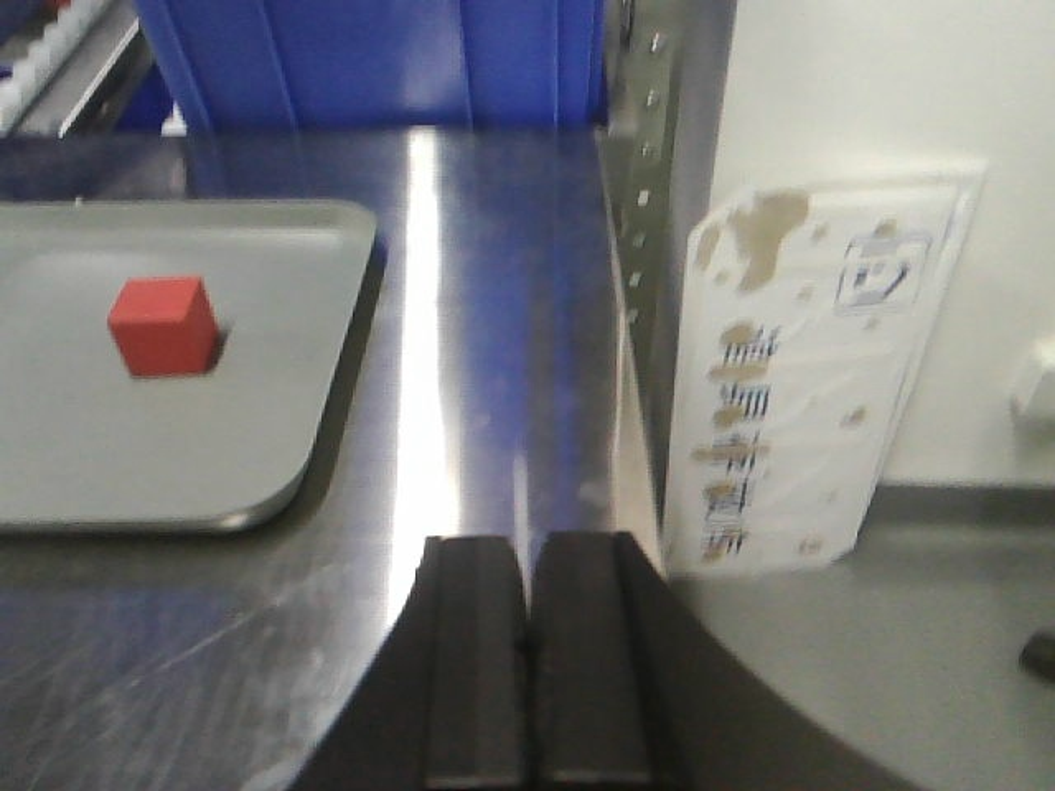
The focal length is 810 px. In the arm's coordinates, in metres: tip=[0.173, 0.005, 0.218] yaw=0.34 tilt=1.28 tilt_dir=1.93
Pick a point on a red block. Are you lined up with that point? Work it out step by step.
Red block: at (162, 323)
Spot straight below the gripper: (529, 570)
Gap right in the image ≈ -0.169 m
Gap up in the image ≈ 0.228 m
Image right, in the arm's axes = (cos(yaw), sin(yaw)) = (cos(0.34), sin(0.34)) = (0.943, 0.333)
Image up, in the arm's axes = (-sin(yaw), cos(yaw)) = (-0.333, 0.943)
Move = gap right × image right + gap up × image up = -0.169 × (0.943, 0.333) + 0.228 × (-0.333, 0.943) = (-0.235, 0.159) m
Goal = tip + move = (0.173, 0.005) + (-0.235, 0.159) = (-0.062, 0.164) m
Distance to move = √((-0.235)² + 0.159²) = 0.284 m
Lined up (within 0.02 m)? 0.284 ≥ 0.02, so no
